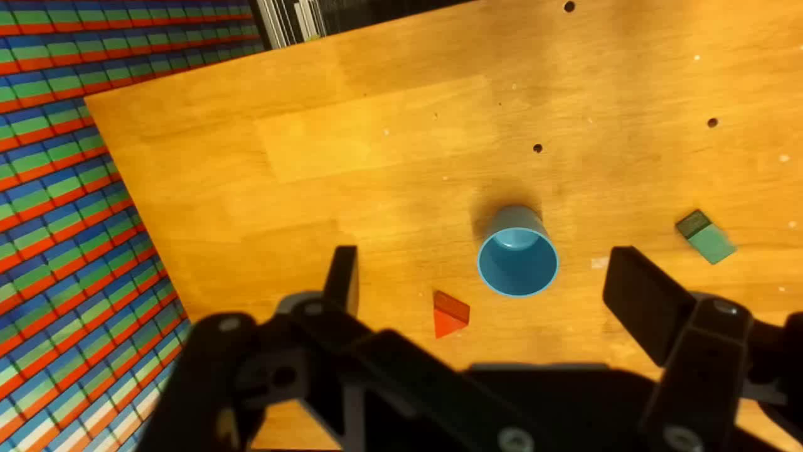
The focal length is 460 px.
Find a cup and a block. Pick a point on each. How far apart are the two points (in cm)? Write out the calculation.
Cup: pixel (517, 256), depth ≈ 53.1 cm
Block: pixel (453, 311), depth ≈ 57.6 cm
Offset across the image ≈ 10.0 cm
Depth offset = 57.6 − 53.1 = 4.5 cm
Total distance = √(offset across the image² + depth offset²) = √(10.0² + 4.5²) = 11.0 cm
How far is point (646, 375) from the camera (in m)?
0.58
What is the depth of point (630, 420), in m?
0.08
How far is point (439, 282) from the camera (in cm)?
57.8
